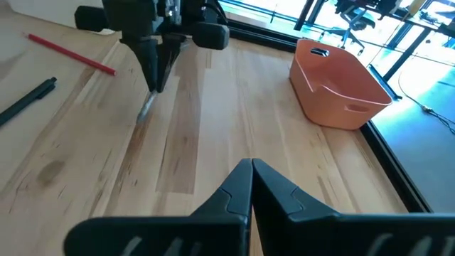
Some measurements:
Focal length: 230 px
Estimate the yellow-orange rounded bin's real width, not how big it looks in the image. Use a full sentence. Measured across, the yellow-orange rounded bin comes to 212 millimeters.
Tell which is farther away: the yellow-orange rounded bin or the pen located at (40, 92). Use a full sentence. Seen from the camera, of the yellow-orange rounded bin and the pen located at (40, 92) the further one is the yellow-orange rounded bin.
